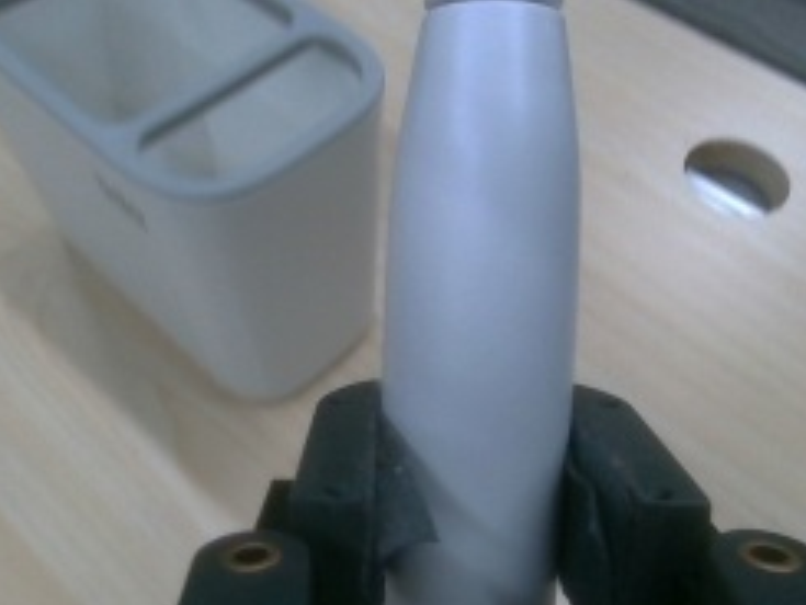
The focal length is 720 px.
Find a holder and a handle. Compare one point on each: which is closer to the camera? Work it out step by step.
Holder: pixel (202, 212), depth ≈ 17.3 cm
Handle: pixel (478, 327), depth ≈ 8.3 cm
Comparison: 8.3 < 17.3
Closer to the camera: handle
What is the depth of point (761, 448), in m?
0.27
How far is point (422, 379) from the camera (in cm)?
8.6
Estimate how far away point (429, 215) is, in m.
0.08
